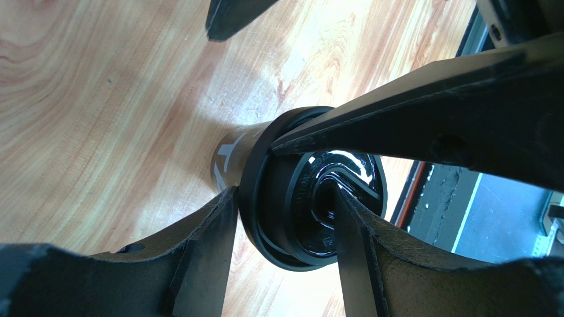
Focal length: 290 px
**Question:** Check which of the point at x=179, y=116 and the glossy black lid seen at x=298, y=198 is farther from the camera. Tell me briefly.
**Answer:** Probably the point at x=179, y=116.

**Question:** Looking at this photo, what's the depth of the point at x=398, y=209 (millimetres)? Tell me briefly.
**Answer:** Roughly 355 mm from the viewpoint.

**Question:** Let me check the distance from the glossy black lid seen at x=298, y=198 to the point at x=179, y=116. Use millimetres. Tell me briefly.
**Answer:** Around 119 mm.

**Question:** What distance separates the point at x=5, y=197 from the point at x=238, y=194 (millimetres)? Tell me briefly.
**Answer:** Best guess: 131 mm.

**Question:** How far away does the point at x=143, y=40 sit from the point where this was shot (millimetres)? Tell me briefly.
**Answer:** The camera is 182 mm from the point at x=143, y=40.

